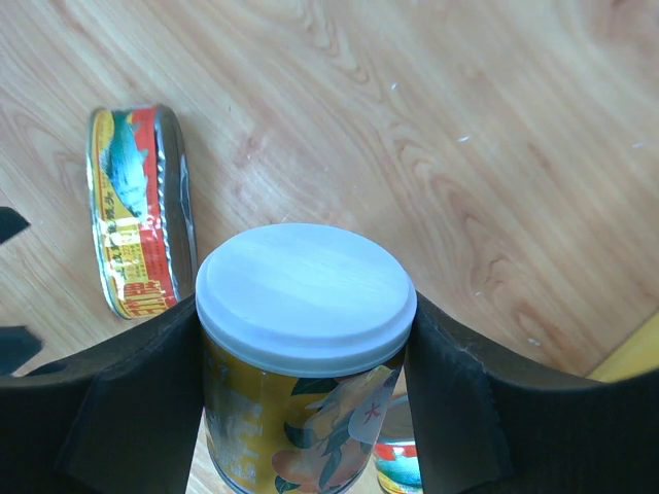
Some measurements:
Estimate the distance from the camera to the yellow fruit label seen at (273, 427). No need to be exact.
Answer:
11 centimetres
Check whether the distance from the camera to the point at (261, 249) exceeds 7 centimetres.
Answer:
Yes
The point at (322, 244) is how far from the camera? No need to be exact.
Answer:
13 centimetres
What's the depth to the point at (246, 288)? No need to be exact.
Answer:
11 centimetres
